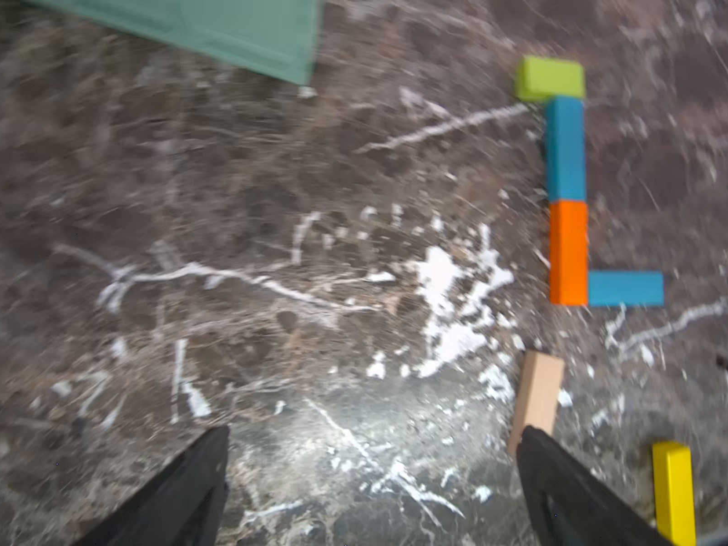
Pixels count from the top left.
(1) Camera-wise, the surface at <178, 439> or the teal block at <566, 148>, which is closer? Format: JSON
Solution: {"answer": "surface at <178, 439>"}
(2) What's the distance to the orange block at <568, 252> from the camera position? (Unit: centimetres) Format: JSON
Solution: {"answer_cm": 27.2}
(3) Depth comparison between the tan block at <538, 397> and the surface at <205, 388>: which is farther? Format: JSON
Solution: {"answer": "tan block at <538, 397>"}
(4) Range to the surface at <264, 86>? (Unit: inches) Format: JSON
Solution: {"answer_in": 9.5}
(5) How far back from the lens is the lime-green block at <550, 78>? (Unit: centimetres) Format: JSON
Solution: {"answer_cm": 27.2}
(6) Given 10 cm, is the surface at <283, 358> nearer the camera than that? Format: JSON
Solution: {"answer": false}
